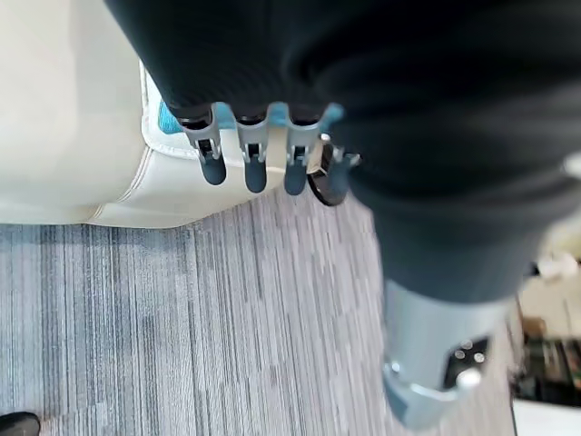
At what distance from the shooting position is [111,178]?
331mm

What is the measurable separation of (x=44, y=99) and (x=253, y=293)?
71.2 centimetres

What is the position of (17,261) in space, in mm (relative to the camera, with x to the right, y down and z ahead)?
(-498, 48, 509)

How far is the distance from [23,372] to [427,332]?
696mm

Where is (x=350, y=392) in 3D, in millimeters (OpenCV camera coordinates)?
(227, 658, 1185)

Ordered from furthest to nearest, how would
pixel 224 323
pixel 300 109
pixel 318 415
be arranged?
pixel 318 415
pixel 224 323
pixel 300 109

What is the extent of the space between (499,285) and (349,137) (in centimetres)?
4.7

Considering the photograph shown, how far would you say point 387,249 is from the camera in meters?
0.070

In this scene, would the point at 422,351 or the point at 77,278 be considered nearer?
the point at 422,351

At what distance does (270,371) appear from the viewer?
0.894m

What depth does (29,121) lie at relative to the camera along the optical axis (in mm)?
249

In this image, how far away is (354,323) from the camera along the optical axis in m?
1.281

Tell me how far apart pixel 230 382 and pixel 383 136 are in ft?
2.859

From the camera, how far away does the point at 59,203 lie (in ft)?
1.238

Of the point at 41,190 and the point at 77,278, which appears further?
the point at 77,278

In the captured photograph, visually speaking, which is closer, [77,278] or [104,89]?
[104,89]

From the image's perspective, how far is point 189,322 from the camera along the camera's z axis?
2.392 feet

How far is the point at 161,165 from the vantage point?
33.6 centimetres

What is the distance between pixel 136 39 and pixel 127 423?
30.12 inches

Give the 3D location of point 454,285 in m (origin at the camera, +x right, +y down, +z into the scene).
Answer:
(0.036, 0.012, 0.064)

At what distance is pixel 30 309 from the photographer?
51.3cm

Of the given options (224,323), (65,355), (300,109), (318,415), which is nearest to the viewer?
(300,109)

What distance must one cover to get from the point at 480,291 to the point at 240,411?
902mm
